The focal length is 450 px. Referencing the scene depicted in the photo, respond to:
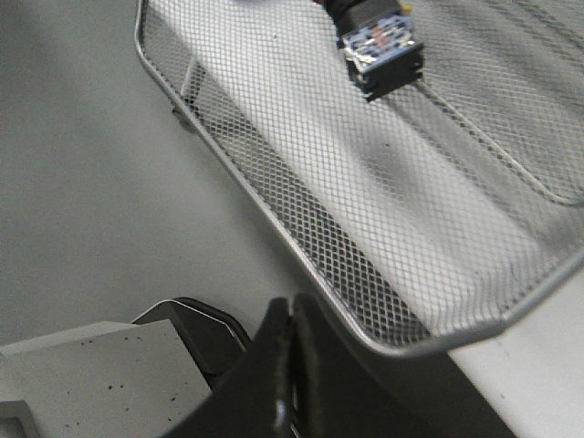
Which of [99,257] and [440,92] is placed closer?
[440,92]

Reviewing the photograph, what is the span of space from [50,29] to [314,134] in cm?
161.3

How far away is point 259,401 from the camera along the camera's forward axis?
0.068 m

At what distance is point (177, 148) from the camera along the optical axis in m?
1.289

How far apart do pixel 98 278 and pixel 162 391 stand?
2.031ft

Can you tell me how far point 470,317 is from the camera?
0.569 ft

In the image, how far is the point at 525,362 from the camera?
0.865ft

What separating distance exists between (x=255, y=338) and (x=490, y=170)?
26.7 cm

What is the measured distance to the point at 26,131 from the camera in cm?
145.9

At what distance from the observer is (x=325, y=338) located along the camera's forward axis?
0.088m

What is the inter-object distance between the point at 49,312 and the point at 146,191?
16.15 inches

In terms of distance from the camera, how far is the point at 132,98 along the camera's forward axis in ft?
4.579

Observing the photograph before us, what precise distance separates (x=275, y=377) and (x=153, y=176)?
1263 millimetres

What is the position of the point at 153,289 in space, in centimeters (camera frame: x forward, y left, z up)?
(115.2, 34.6, -20.7)

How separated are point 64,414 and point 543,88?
57.8cm

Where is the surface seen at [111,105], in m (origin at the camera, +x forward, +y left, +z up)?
(1.405, 0.551, 0.320)

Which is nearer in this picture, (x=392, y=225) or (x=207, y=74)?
(x=392, y=225)

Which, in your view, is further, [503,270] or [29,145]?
[29,145]

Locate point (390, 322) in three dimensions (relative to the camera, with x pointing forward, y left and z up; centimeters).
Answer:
(20.8, -4.7, -5.3)

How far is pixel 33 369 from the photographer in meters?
0.530

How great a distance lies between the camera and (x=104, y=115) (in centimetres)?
139.5

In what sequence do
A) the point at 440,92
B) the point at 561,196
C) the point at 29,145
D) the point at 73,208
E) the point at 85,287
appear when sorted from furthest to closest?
1. the point at 29,145
2. the point at 73,208
3. the point at 85,287
4. the point at 440,92
5. the point at 561,196

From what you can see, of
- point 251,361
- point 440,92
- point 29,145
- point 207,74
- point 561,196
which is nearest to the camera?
point 251,361
